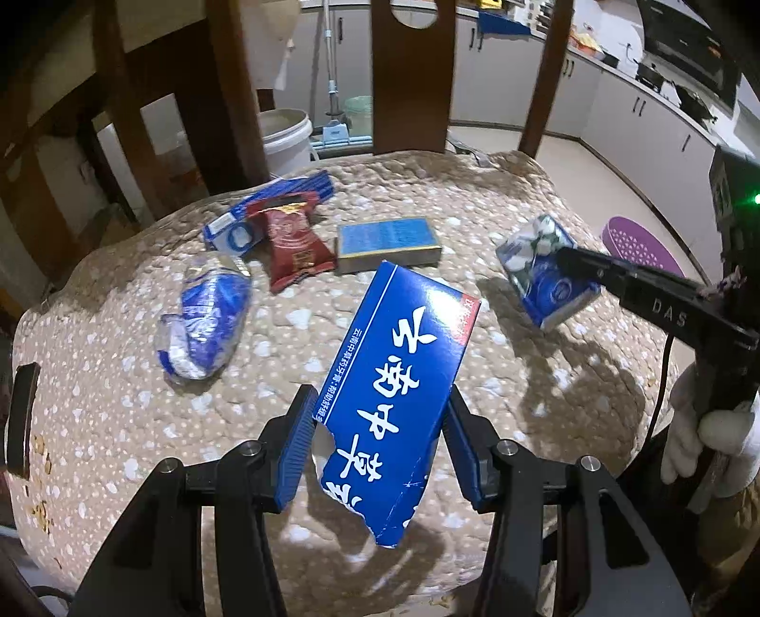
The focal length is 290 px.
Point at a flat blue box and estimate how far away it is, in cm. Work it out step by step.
Pixel: (386, 245)
Opposite edges: (334, 250), (438, 240)
Size in the image = sqrt((438 - 334)^2 + (250 - 240)^2) = 104 px
Physical size ≈ 8.6 cm
Distance from the camera = focal length * physical size / size in the image = 290 * 8.6 / 104 = 24.0 cm
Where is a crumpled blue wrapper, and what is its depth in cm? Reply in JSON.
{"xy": [204, 318], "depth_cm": 17.1}
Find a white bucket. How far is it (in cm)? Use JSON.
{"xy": [285, 137], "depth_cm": 64.1}
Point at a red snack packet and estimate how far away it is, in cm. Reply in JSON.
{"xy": [292, 247], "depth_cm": 21.9}
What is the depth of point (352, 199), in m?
0.296
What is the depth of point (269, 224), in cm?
21.3
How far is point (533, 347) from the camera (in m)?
0.202
